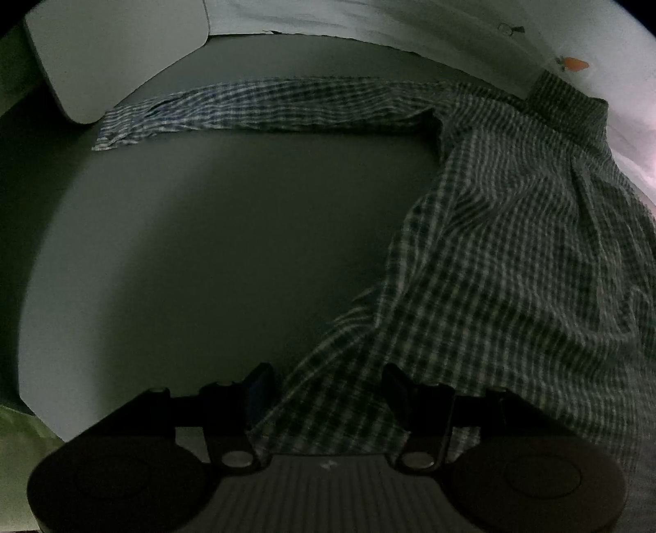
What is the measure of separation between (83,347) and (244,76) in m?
0.365

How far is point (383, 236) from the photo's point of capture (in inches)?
8.41

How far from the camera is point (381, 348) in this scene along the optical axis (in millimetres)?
164

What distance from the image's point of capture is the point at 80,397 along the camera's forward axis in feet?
0.492

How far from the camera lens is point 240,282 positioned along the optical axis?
19.3 cm

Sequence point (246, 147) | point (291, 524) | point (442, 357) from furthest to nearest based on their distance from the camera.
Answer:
point (246, 147)
point (442, 357)
point (291, 524)

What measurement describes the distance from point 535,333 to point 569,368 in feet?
0.133

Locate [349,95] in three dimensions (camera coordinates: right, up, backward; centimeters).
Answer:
(2.4, 21.0, -26.9)

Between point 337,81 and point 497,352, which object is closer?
point 497,352

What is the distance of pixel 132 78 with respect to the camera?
0.299 meters

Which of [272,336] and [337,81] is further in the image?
[337,81]

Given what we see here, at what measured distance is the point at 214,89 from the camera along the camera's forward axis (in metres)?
0.274

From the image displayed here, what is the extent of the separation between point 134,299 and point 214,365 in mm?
79

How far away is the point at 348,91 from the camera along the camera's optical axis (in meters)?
0.271

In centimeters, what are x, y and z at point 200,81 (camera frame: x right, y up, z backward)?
(-17.0, 29.3, -31.3)

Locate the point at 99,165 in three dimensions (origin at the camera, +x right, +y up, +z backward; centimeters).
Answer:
(-24.4, 14.2, -23.9)

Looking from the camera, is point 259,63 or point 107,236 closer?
point 107,236

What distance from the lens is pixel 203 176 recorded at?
23.3 centimetres

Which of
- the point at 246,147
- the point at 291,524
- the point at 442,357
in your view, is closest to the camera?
the point at 291,524

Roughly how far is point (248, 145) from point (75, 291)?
0.649 feet

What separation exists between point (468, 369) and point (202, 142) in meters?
0.295

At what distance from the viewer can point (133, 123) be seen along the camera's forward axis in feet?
0.858

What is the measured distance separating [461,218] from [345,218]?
85 mm
